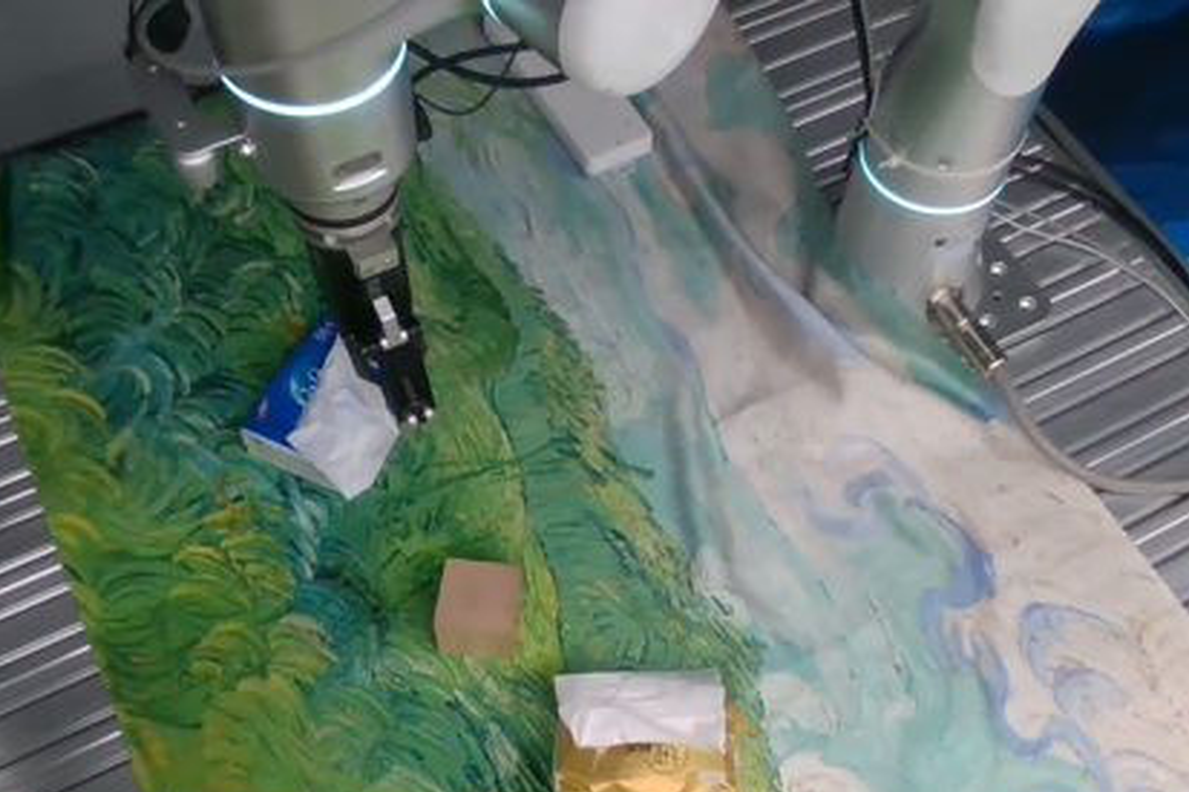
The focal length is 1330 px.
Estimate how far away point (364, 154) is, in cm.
71.9
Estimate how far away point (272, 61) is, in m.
0.650
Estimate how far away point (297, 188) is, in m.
0.735
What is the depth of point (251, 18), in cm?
62.8
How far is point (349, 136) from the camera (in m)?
0.704
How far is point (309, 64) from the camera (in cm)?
65.3
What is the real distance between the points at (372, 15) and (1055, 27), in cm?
51.2
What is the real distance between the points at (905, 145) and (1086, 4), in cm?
16.6
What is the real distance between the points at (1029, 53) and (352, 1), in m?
0.522
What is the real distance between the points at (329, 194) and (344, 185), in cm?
1.0
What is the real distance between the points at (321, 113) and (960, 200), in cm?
58.2
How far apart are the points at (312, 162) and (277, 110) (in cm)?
3.2
